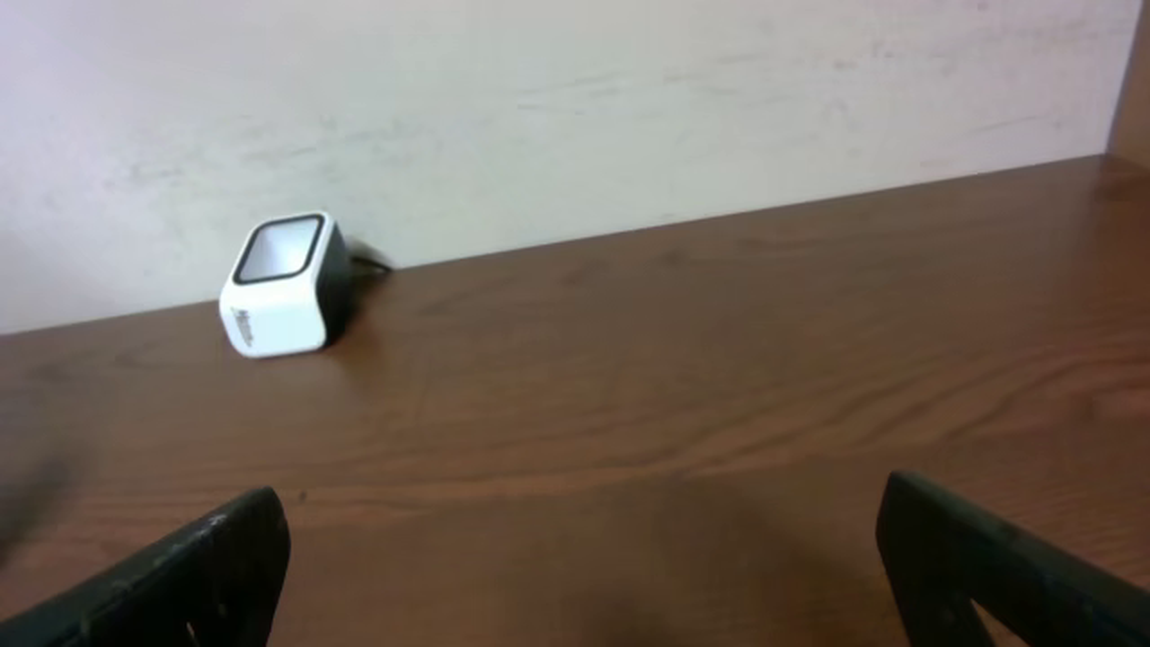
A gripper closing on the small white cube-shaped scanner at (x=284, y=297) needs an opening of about 11 cm.
